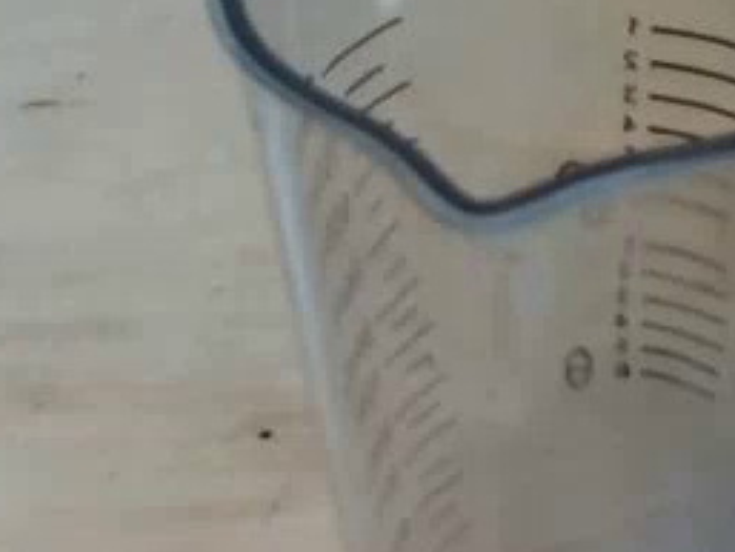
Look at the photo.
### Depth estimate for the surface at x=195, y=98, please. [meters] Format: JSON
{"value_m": 0.312}

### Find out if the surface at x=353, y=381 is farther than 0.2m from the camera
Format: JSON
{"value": false}

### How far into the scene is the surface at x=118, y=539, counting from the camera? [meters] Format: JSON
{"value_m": 0.234}

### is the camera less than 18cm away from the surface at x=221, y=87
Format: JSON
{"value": false}

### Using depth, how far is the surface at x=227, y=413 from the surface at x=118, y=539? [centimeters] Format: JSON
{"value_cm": 2.6}

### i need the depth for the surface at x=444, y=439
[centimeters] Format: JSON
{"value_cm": 12.3}

